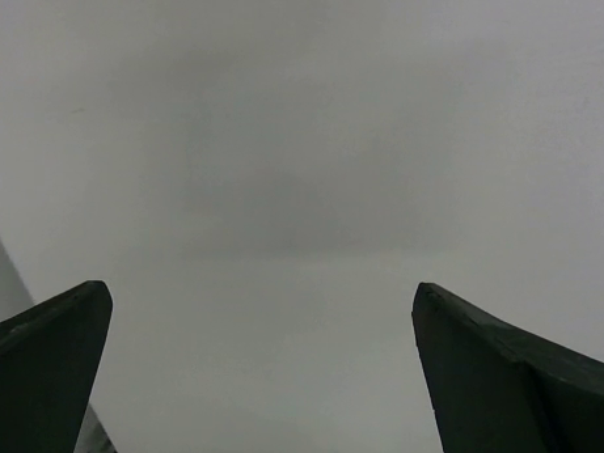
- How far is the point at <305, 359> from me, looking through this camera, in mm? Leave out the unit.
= 342
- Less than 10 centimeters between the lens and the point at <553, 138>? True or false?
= False.
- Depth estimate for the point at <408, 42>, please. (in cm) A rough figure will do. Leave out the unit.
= 23
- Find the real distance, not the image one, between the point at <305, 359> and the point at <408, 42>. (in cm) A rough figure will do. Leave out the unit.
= 21
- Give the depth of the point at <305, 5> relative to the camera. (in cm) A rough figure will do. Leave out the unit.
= 24
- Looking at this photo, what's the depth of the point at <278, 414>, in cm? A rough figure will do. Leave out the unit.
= 38
